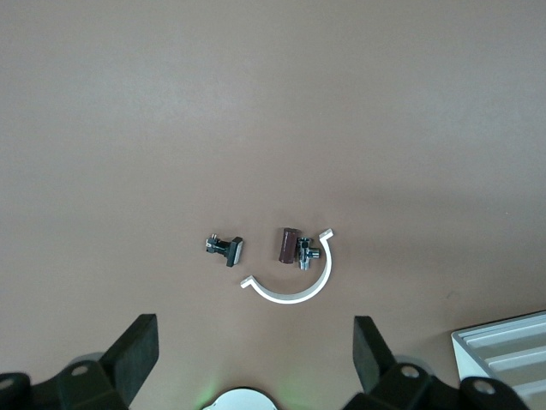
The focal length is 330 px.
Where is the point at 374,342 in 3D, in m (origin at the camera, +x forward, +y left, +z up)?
(0.125, -0.038, -0.052)

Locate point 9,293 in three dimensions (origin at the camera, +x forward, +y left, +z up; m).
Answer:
(0.662, 0.526, -0.177)

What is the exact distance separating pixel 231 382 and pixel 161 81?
0.602 metres

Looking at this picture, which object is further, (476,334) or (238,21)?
(476,334)

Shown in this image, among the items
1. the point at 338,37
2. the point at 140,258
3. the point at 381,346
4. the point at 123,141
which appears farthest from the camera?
the point at 140,258

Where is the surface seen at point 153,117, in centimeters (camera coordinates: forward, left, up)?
(58.8, 21.0, 15.5)

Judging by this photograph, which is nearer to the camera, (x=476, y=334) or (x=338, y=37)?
(x=338, y=37)

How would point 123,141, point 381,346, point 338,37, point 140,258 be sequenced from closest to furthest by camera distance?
point 381,346 → point 338,37 → point 123,141 → point 140,258

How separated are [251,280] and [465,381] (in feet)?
1.766

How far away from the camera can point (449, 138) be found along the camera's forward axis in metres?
0.580

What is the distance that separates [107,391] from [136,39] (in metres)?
0.608

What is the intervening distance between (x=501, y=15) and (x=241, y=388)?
0.833 meters

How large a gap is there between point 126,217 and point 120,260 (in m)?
0.088

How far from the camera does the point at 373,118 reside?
0.578m

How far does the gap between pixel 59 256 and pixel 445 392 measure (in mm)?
719

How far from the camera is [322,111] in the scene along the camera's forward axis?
57.8 cm

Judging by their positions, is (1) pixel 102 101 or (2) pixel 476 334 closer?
(1) pixel 102 101

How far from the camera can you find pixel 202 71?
571 mm

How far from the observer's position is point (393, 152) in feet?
1.928

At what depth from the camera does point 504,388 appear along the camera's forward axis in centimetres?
9.5

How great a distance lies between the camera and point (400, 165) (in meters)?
0.592

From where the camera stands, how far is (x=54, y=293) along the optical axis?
2.164 feet

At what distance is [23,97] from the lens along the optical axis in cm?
58.8
